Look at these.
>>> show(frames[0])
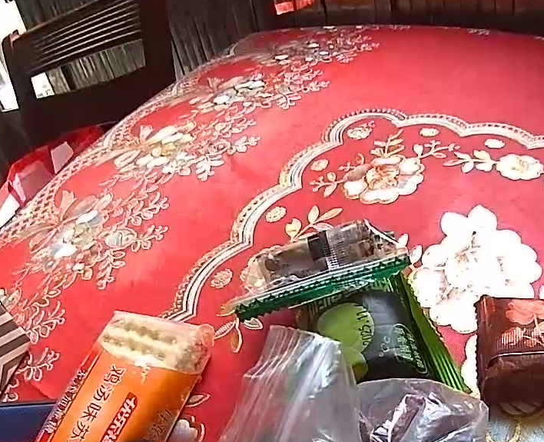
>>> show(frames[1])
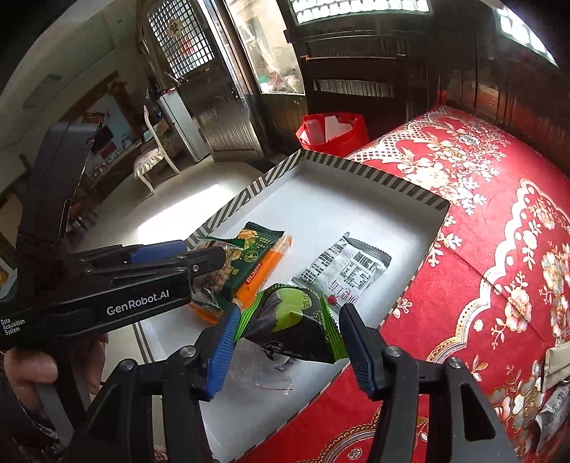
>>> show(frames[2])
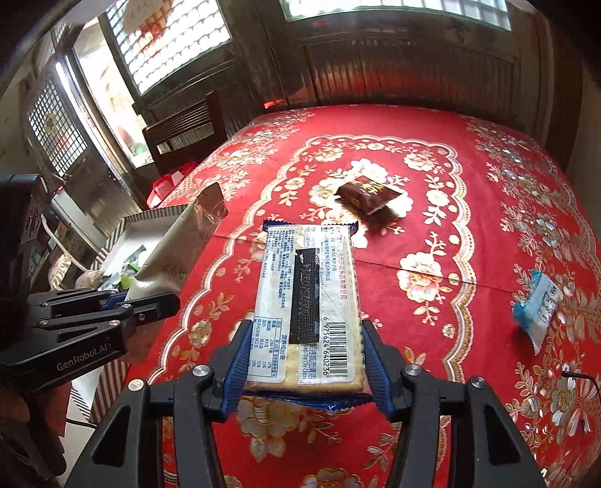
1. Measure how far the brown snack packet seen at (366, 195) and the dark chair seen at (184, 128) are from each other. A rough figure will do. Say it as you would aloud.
Seven hundred sixty-six millimetres
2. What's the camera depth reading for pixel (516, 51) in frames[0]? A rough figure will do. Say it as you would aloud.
Three hundred ninety-eight millimetres
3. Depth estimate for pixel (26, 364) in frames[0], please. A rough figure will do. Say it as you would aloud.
Two hundred forty-eight millimetres
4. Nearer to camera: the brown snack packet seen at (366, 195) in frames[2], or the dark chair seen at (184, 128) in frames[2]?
The brown snack packet
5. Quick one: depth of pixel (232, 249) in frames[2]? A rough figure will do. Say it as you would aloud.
Two hundred seventy-three millimetres
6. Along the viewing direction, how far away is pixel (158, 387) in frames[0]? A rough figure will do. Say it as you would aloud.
One hundred seventy-three millimetres
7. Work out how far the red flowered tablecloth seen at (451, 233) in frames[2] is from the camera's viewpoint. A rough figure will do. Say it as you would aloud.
Two hundred nine millimetres
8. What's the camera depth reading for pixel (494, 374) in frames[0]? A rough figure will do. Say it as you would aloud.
One hundred forty-three millimetres
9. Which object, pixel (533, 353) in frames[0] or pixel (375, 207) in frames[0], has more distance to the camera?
Pixel (375, 207) in frames[0]
